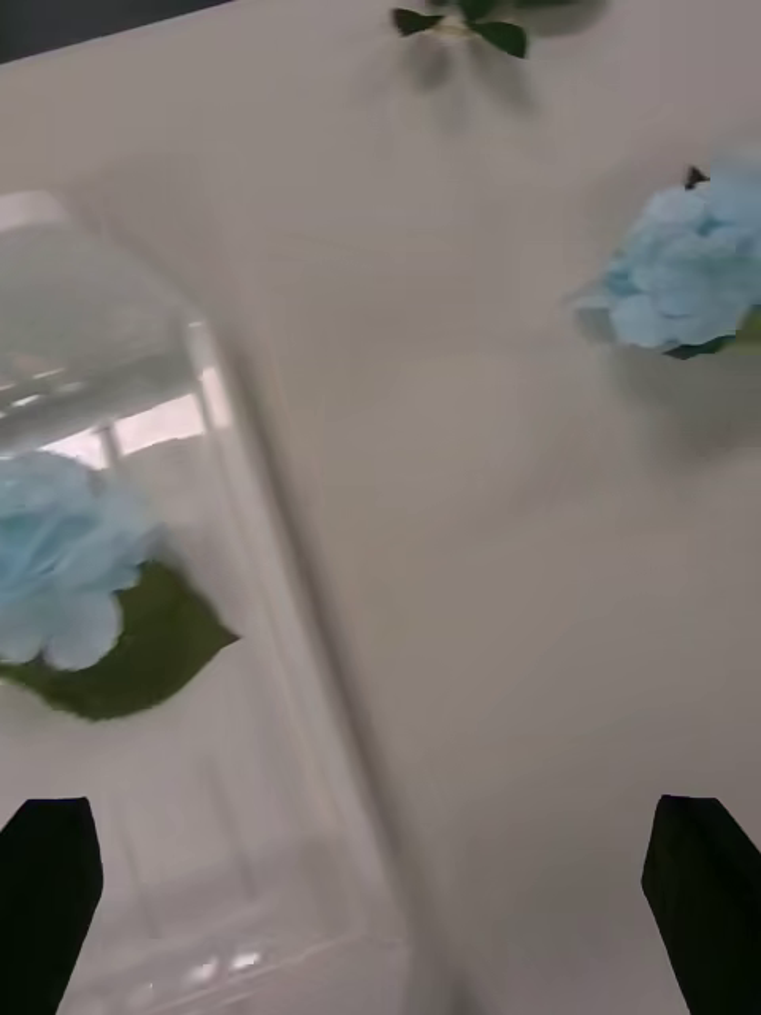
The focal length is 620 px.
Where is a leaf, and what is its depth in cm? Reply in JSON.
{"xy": [167, 631], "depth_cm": 32.2}
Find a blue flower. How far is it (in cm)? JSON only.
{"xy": [64, 544], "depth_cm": 30.8}
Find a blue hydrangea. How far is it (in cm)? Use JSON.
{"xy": [698, 265], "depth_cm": 31.1}
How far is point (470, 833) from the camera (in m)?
0.325
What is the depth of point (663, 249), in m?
0.316
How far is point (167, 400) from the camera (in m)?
0.335
